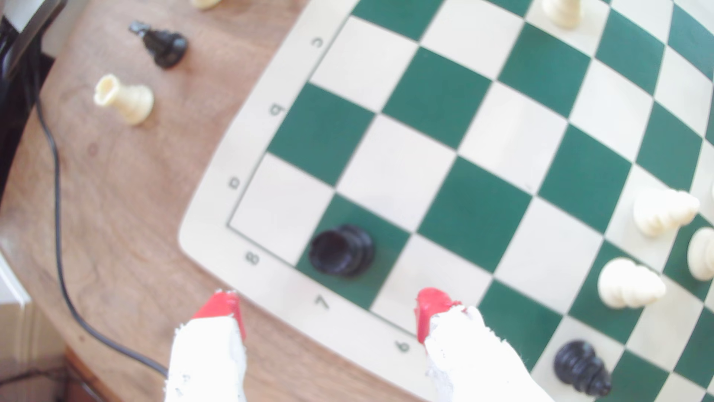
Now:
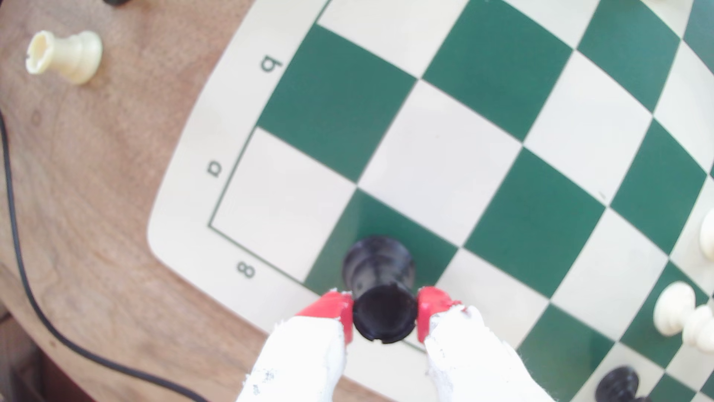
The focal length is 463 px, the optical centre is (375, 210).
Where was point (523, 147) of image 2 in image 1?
[457, 155]
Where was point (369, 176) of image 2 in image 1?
[346, 183]
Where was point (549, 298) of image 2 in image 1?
[492, 274]
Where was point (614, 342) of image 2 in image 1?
[562, 315]
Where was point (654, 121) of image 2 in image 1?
[570, 125]
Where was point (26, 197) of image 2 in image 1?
[76, 212]
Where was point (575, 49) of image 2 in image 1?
[494, 80]
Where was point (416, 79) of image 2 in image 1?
[376, 114]
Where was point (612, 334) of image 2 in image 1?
[559, 308]
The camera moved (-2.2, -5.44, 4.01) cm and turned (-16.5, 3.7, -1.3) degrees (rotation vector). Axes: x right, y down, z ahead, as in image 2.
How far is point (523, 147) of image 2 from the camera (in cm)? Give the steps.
Match in image 1: (457, 155)
Lens distortion: too large to triangulate
Depth: about 13.2 cm
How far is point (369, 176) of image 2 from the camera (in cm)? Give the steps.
Match in image 1: (346, 183)
Lens distortion: small
Without the rotation = (346, 183) rotated by (16.5, -3.7, 1.3) degrees = (315, 41)
Shift in y = 41 - 176 = -135 px
Pixels from centre = 41 - 210 = -169 px
Depth = (focal length * move down - pixels from centre * move ahead) / shift = (463 * (-5.44) - (-169) * 4.01) / (-135) = (-2518.72 - (-677.69)) / (-135) = -1841.03 / (-135) = 13.6 cm
